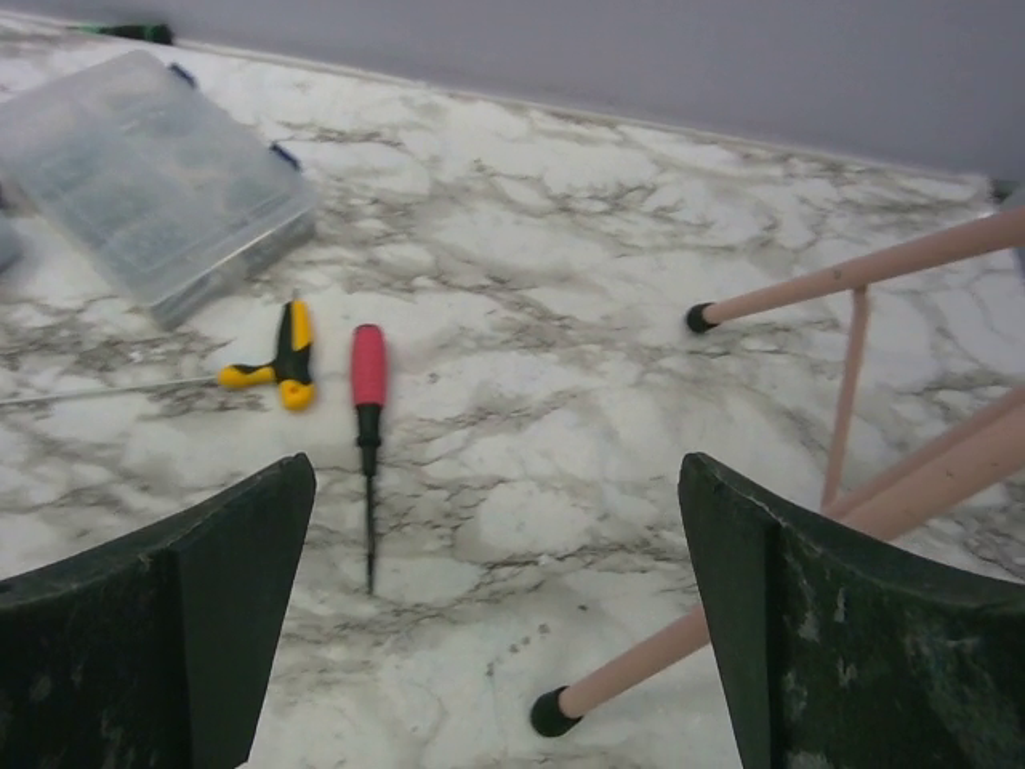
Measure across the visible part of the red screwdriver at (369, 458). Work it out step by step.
Physical size: about 15.9 cm
Opposite edges: (369, 326), (369, 591)
Size in pixels = 591 - 326 = 265 px
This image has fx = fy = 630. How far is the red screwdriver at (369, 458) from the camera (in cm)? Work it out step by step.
Distance = focal length * physical size / size in pixels = 630 * 15.9 / 265 = 37.8 cm
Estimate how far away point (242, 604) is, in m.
0.112
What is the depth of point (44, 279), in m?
0.408
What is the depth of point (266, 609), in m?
0.123
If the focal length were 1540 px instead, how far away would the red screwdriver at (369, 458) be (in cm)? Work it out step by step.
Distance = focal length * physical size / size in pixels = 1540 * 15.9 / 265 = 92.4 cm
